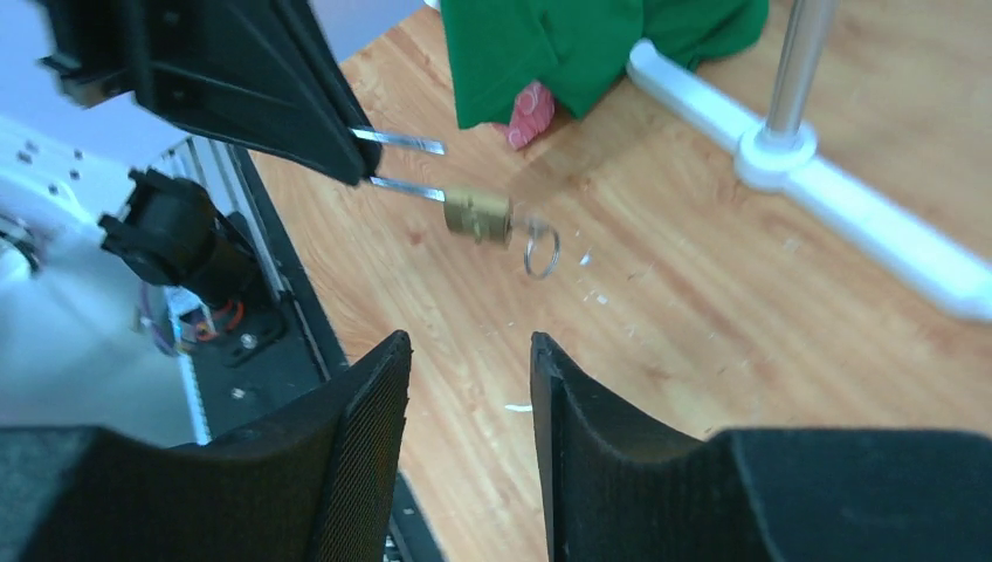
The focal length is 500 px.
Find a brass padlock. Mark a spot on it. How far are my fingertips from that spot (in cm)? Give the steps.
Where the fingertips would meet: at (471, 344), depth ≈ 14.9 cm
Brass padlock: at (476, 210), depth ≈ 19.7 cm
Forward = object depth - fingertip depth = 19.7 - 14.9 = 4.8 cm
Right of the fingertips ≈ 0.0 cm
Down from the fingertips ≈ -4.6 cm
Total distance = √(forward² + right² + down²) = √(4.8² + 0.0² + (-4.6)²) = 6.6 cm
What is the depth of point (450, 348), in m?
0.438
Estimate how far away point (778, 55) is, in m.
0.484
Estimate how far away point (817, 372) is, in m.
0.345
